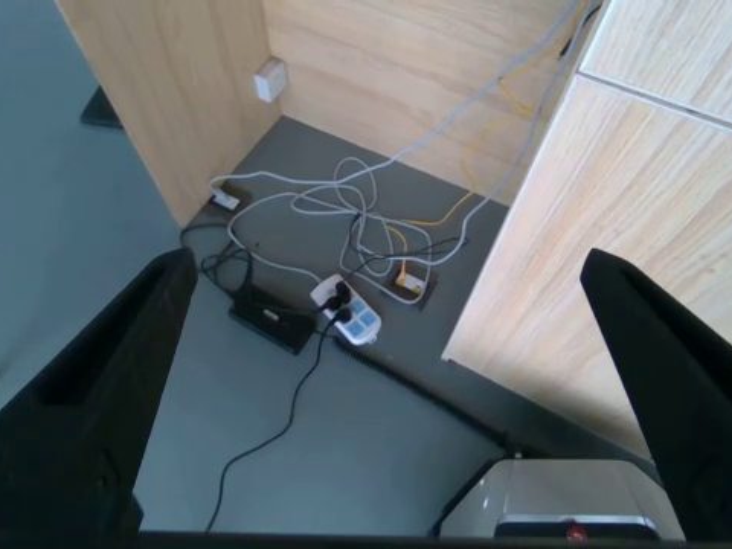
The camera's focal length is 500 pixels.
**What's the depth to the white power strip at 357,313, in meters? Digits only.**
1.119

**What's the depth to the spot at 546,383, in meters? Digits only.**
0.934

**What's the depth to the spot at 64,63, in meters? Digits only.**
1.477

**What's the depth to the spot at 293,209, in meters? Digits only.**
1.244

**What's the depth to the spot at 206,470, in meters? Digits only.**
0.967

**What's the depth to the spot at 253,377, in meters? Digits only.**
1.061

